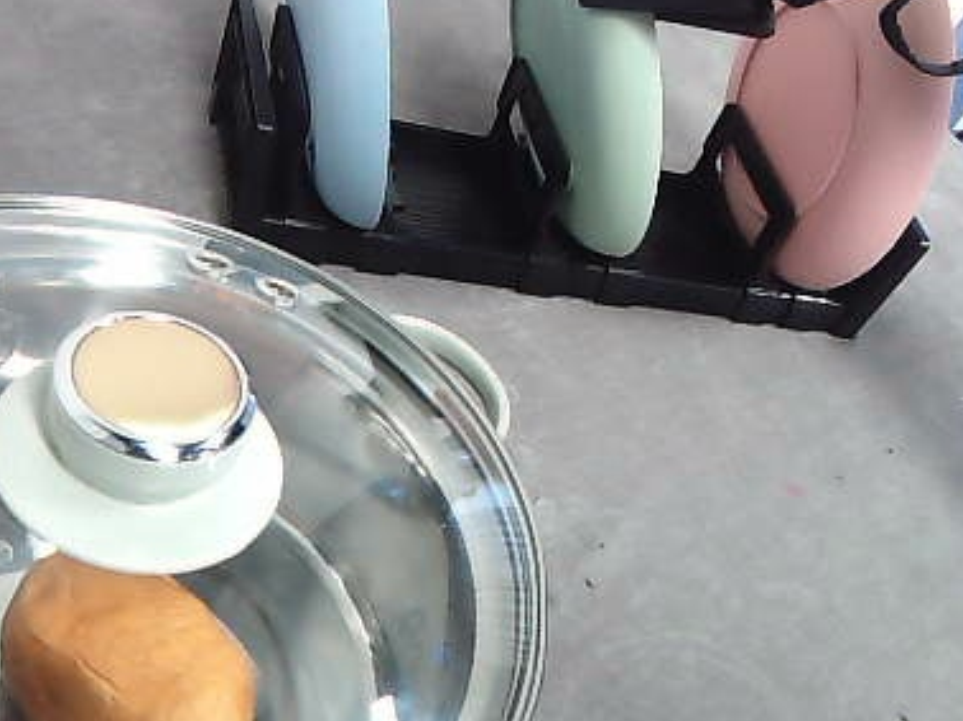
[INFO] proximity winner the pink plate @ (841, 128) vs the lid knob @ (146, 391): The lid knob
[INFO] width of the lid knob @ (146, 391) in scene: 6.0 cm
[INFO] distance from camera to the potato @ (131, 689): 32.5 cm
